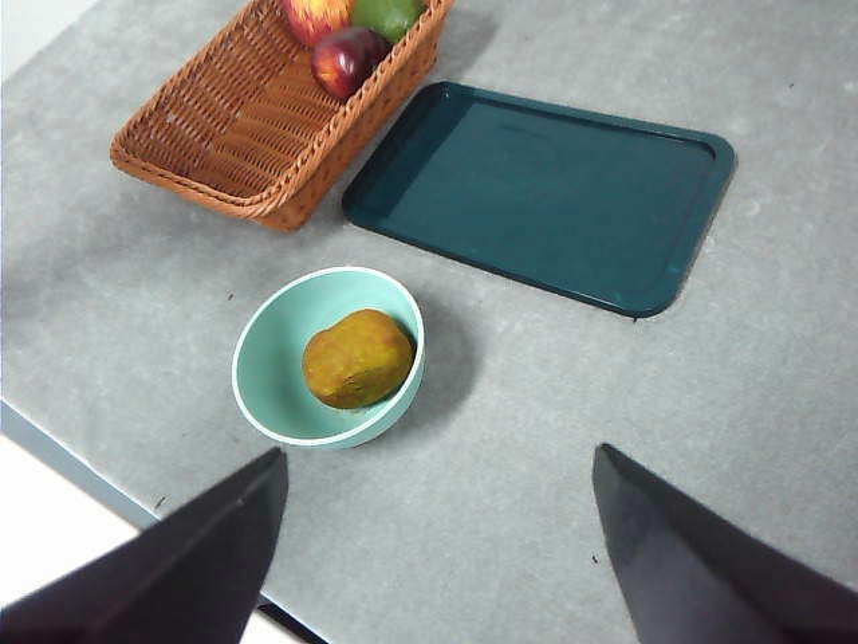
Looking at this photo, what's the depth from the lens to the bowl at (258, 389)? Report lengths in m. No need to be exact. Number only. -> 0.37
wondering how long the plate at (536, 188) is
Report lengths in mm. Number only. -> 268
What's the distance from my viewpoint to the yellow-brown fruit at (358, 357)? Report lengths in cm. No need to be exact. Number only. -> 36
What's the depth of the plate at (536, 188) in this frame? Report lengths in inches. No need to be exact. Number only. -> 18
